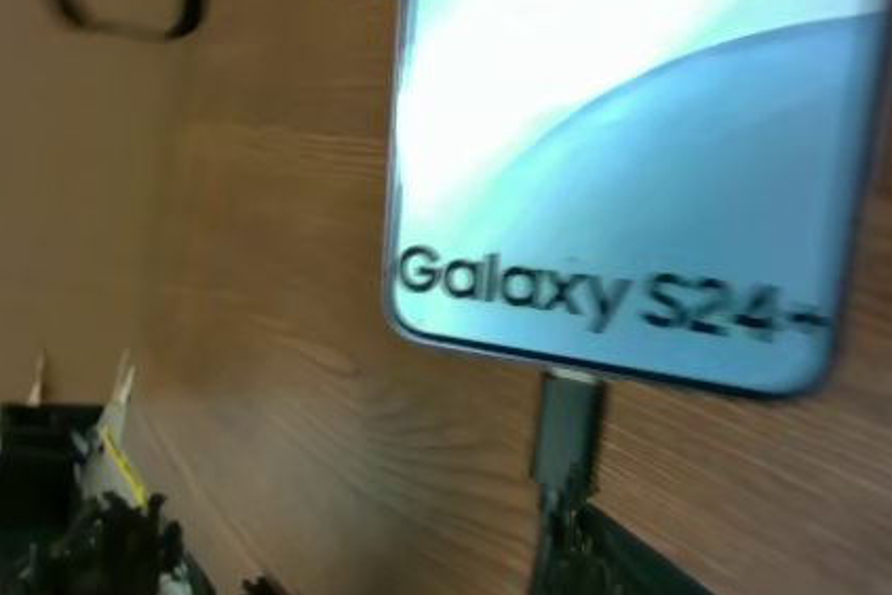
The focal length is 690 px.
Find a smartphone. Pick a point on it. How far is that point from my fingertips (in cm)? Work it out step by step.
Where the fingertips would meet: at (359, 537), depth ≈ 9.5 cm
Smartphone: at (650, 47), depth ≈ 11.2 cm
Forward = object depth − fingertip depth = 11.2 − 9.5 = 1.7 cm
Right of the fingertips ≈ 4.8 cm
Down from the fingertips ≈ -7.4 cm
Distance = √(forward² + right² + down²) = √(1.7² + 4.8² + (-7.4)²) = 9.0 cm
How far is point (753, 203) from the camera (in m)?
0.11
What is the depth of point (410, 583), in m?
0.43
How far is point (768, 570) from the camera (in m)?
0.27
